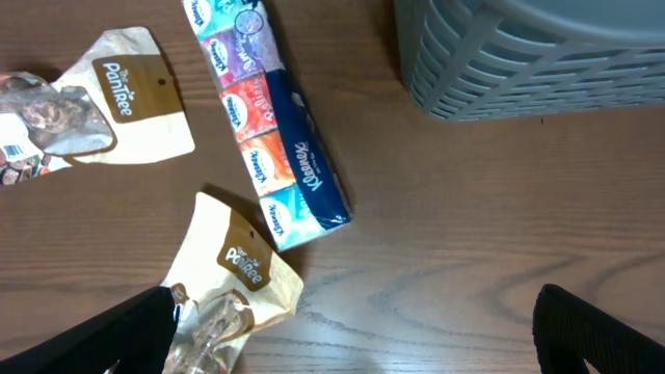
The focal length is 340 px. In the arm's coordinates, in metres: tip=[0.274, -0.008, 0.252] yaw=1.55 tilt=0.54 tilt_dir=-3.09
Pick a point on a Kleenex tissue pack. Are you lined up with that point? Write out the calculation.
Kleenex tissue pack: at (276, 135)
Going straight down, the gripper lands at: (343, 240)
Gap right in the picture ≈ -0.060 m
Gap up in the picture ≈ 0.097 m
Picture right, in the arm's axes = (cos(yaw), sin(yaw)) = (cos(1.55), sin(1.55)) = (0.021, 1.000)
Picture up, in the arm's axes = (-sin(yaw), cos(yaw)) = (-1.000, 0.021)
Move = gap right * picture right + gap up * picture up = -0.060 * (0.021, 1.000) + 0.097 * (-1.000, 0.021) = (-0.098, -0.058) m
Target = tip + move = (0.274, -0.008) + (-0.098, -0.058) = (0.176, -0.066) m
Length of the move = sqrt((-0.098)^2 + (-0.058)^2) = 0.114 m
Lined up (within 0.02 m)? 0.114 >= 0.02, so no
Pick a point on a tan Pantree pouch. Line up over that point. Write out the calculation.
Tan Pantree pouch: at (234, 286)
Going straight down, the gripper lands at: (343, 240)
Gap right in the picture ≈ -0.107 m
Gap up in the picture ≈ -0.045 m
Picture right, in the arm's axes = (cos(yaw), sin(yaw)) = (cos(1.55), sin(1.55)) = (0.021, 1.000)
Picture up, in the arm's axes = (-sin(yaw), cos(yaw)) = (-1.000, 0.021)
Move = gap right * picture right + gap up * picture up = -0.107 * (0.021, 1.000) + (-0.045) * (-1.000, 0.021) = (0.043, -0.108) m
Target = tip + move = (0.274, -0.008) + (0.043, -0.108) = (0.317, -0.116) m
Length of the move = sqrt(0.043^2 + (-0.108)^2) = 0.116 m
Lined up before moving (within 0.02 m)? 0.116 >= 0.02, so no
